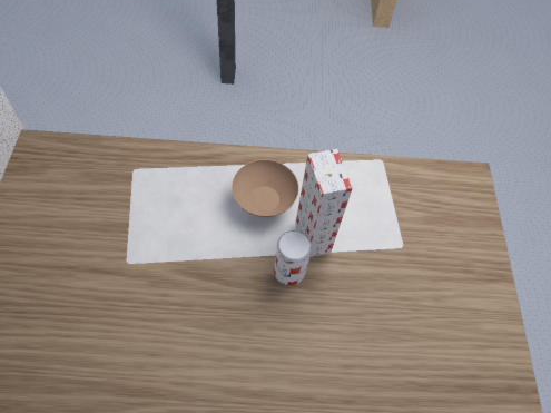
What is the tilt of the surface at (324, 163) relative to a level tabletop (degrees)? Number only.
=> 0
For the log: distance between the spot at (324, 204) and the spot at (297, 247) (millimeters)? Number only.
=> 111
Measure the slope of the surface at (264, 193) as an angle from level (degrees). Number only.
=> 0
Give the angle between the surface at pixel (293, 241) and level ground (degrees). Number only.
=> 0
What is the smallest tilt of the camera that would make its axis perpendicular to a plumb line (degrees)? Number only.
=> 59
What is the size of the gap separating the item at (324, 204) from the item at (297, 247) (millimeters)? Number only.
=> 13
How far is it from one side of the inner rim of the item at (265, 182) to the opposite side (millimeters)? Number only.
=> 143
